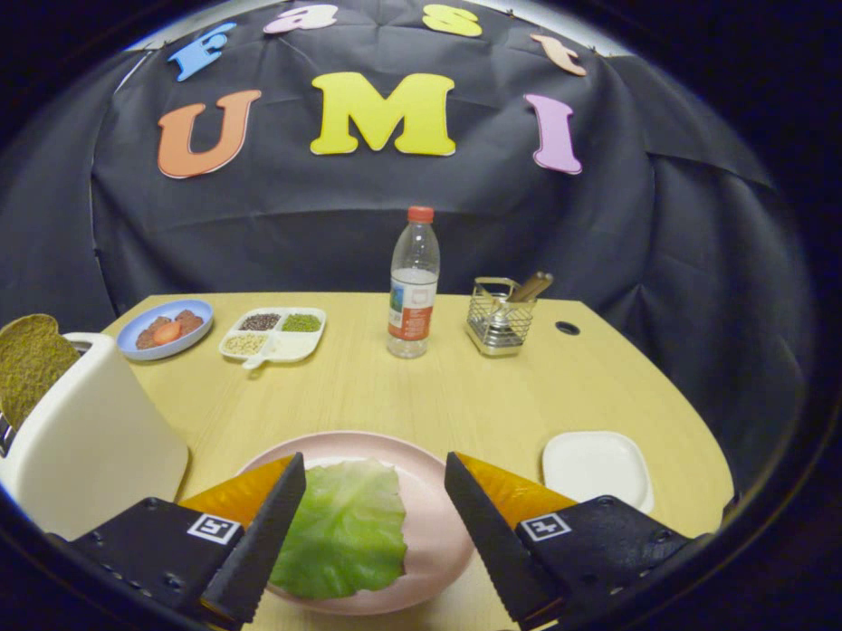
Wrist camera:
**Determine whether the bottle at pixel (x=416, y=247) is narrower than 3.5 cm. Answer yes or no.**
no

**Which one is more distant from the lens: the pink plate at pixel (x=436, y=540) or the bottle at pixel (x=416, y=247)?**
Probably the bottle.

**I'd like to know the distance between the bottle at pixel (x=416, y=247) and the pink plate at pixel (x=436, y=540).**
Estimated: 14.0 in.

